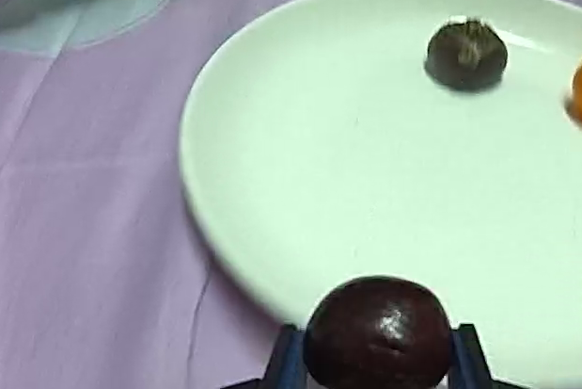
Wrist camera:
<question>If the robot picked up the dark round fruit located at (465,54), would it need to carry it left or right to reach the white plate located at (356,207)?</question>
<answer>Left.</answer>
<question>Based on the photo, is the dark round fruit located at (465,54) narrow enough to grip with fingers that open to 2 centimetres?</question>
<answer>Nope.</answer>
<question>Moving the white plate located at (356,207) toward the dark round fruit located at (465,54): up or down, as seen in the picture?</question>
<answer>Up.</answer>
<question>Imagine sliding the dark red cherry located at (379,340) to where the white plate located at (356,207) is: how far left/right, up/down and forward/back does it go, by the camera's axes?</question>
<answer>0.8 centimetres to the left, 2.2 centimetres up and 12.9 centimetres forward.</answer>
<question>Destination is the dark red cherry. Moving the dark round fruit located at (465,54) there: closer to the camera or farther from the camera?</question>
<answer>Closer.</answer>
